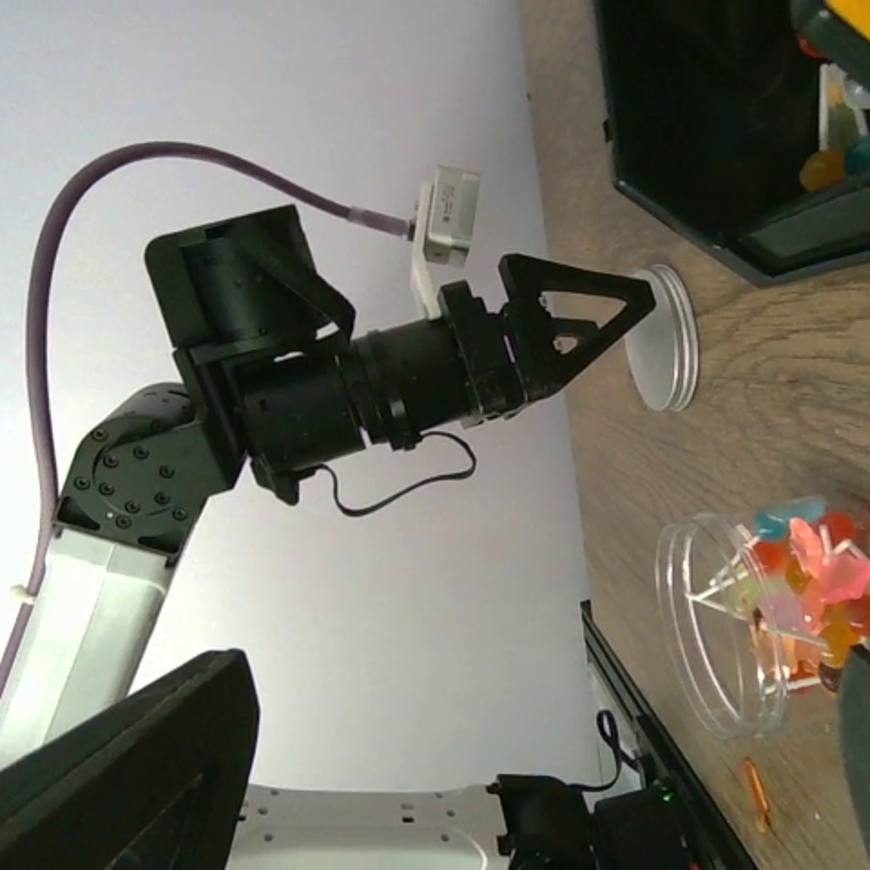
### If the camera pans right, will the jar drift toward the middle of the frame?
yes

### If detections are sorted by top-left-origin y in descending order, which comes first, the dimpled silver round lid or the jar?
the jar

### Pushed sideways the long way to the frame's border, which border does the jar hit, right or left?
left

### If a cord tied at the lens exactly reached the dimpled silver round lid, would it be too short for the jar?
no

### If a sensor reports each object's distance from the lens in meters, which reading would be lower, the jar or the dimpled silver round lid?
the jar

